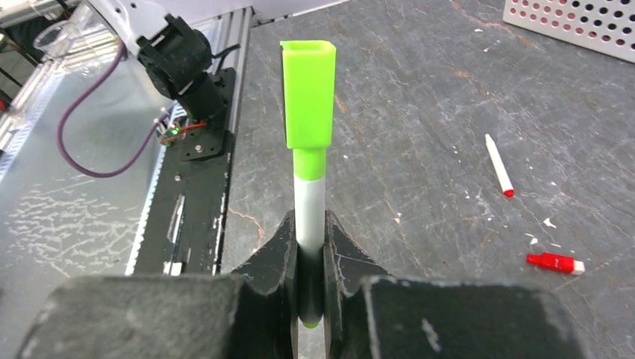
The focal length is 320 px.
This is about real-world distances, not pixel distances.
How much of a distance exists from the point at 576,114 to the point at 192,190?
485mm

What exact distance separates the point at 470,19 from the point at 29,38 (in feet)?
5.00

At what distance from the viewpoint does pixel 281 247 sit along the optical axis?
98mm

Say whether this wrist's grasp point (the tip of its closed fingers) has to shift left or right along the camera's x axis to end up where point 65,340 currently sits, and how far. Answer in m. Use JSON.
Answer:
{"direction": "left", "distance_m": 0.022}

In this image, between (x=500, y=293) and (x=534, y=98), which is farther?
(x=534, y=98)

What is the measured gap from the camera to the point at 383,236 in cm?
34.7

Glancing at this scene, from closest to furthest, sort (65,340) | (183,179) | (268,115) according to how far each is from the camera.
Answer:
(65,340)
(183,179)
(268,115)

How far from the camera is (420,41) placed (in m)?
0.50

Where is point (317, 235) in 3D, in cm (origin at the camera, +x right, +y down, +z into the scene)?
(0.1, 1.8, 10.5)

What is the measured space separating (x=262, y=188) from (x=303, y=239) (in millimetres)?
329

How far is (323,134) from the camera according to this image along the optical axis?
80 mm

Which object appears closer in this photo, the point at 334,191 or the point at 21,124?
the point at 334,191

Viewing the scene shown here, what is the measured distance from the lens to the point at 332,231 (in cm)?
11.2

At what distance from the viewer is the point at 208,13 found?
711 millimetres

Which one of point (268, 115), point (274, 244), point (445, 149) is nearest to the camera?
point (274, 244)

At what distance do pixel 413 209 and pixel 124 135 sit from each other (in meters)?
0.50

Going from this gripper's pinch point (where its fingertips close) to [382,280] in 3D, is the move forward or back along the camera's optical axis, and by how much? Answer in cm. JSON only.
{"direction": "back", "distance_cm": 11.5}

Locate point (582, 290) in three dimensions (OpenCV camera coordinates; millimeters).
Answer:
(229, 95, 276)

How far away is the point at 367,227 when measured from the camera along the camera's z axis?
0.36 m

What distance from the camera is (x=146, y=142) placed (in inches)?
20.71

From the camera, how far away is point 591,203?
1.019ft

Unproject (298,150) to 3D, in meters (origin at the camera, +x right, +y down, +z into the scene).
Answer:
(-0.005, -0.008, 0.084)

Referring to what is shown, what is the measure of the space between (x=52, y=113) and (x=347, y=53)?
62.4 cm

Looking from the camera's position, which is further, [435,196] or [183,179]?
[183,179]

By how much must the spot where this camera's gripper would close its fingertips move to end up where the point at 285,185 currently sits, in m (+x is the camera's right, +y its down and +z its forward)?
(-0.037, -0.011, 0.270)

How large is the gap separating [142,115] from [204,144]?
18.7 centimetres

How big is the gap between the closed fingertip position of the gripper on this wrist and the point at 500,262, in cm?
24.2
